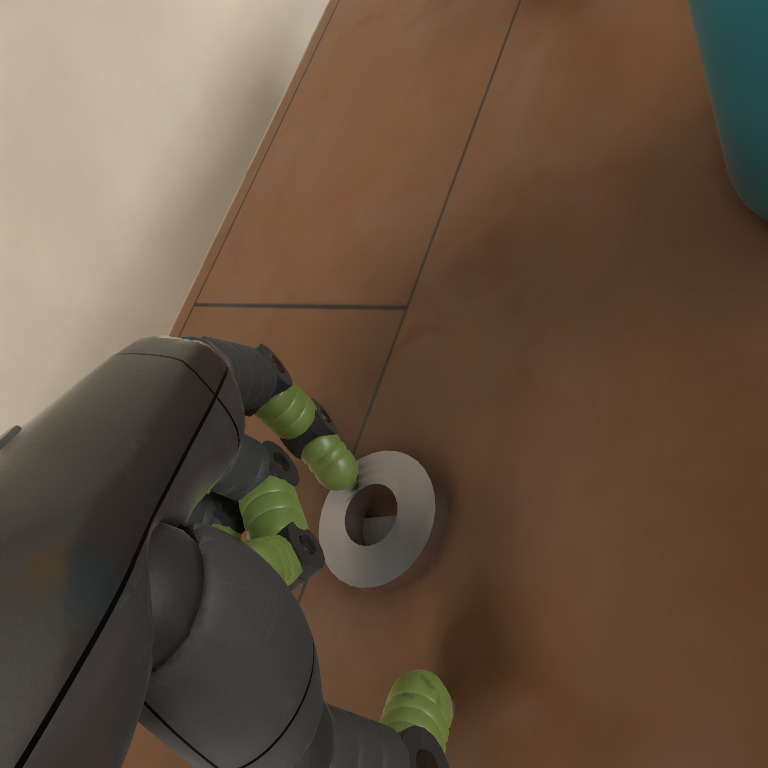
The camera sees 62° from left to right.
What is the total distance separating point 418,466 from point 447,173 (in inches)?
5.19

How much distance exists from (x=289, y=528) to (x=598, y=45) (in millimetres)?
217

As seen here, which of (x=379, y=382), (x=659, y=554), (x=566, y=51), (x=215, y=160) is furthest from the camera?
(x=215, y=160)

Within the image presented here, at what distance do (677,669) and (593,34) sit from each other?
23.0cm

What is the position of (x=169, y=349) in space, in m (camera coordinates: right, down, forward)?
(-0.043, -0.007, 0.128)

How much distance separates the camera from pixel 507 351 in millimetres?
209

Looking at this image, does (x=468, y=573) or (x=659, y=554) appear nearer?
(x=659, y=554)

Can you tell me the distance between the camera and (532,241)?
223mm

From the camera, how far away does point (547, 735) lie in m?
0.154

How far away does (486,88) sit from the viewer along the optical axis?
0.899 ft

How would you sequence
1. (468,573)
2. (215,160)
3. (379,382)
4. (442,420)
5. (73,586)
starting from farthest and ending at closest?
(215,160) → (379,382) → (442,420) → (468,573) → (73,586)

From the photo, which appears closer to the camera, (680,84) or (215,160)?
(680,84)

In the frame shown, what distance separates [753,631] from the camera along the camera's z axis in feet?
0.459

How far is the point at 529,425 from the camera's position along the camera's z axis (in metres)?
0.193

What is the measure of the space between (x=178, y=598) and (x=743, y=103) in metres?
0.154

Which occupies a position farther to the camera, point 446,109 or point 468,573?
point 446,109

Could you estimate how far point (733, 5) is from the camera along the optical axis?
0.123m

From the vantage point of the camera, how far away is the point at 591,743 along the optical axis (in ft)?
0.485

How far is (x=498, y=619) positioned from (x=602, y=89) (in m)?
0.191

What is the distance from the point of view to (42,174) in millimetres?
474

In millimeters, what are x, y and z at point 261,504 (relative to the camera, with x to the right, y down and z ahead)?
(-33, 33, 172)

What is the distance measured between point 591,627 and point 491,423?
66 millimetres

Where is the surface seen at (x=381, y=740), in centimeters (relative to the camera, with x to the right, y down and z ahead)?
(-0.1, 7.2, 12.9)
